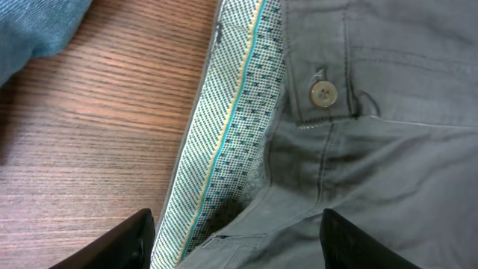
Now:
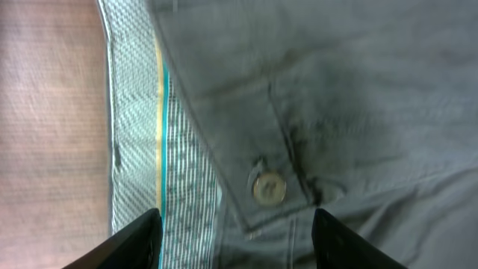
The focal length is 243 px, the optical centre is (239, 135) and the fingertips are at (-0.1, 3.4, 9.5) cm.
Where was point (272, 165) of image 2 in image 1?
[330, 74]
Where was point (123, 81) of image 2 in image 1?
out of view
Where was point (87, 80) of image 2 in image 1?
out of view
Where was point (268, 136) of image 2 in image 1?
[334, 49]
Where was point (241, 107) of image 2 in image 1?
[321, 17]
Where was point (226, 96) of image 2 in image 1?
[315, 3]
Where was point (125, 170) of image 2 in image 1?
[222, 45]
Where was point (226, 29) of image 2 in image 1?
out of view
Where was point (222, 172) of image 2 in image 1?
[293, 69]
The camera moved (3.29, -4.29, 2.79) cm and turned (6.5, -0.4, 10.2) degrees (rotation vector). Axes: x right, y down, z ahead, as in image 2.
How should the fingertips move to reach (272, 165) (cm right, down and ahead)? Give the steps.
Same point in image 1: (330, 74)
Lens distortion: small
With the camera's turn undone = (330, 74) rotated by (-6.5, 0.4, -10.2) degrees = (320, 88)
Parallax in y = 88 - 165 = -77 px
Pixels from centre = 88 - 135 = -47 px
Depth = (focal length * move down - pixels from centre * move ahead) / parallax = (243 * (-4.29) - (-47) * 2.79) / (-77) = (-1042.47 - (-131.13)) / (-77) = -911.34 / (-77) = 11.8 cm
Right of the camera = (x - centre x) * depth / focal length = (272 - 239) * 11.8 / 243 = 1.6 cm
Down from the camera = (y - centre y) * depth / focal length = (165 - 135) * 11.8 / 243 = 1.5 cm
From the fingertips = (right, down, depth) - fingertips = (1.6, 1.5, 11.8) - (-0.1, 3.4, 9.5) = (1.7, -1.9, 2.3) cm
Would the fingertips close on that exact spot? no
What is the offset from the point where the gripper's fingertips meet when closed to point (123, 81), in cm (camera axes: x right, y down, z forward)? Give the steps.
Same point in image 1: out of view, so can't triangulate
Estimated depth: about 9.7 cm
Right of the camera = (x - centre x) * depth / focal length = (123 - 239) * 9.7 / 243 = -4.6 cm
Down from the camera = (y - centre y) * depth / focal length = (81 - 135) * 9.7 / 243 = -2.2 cm
From the fingertips = (right, down, depth) - fingertips = (-4.6, -2.2, 9.7) - (-0.1, 3.4, 9.5) = (-4.5, -5.6, 0.2) cm
Would the fingertips close on that exact spot? no
